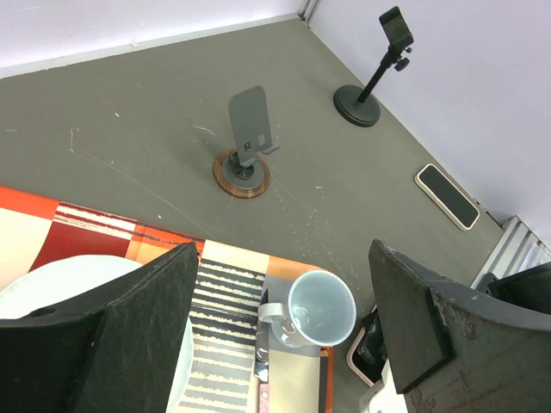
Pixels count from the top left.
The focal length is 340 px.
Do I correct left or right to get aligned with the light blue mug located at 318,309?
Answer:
right
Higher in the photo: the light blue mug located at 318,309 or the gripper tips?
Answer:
the gripper tips
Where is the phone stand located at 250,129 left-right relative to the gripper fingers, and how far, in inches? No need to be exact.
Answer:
2 in to the left
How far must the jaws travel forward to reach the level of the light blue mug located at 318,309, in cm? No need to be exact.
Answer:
10 cm
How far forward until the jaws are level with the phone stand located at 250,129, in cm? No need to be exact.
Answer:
31 cm
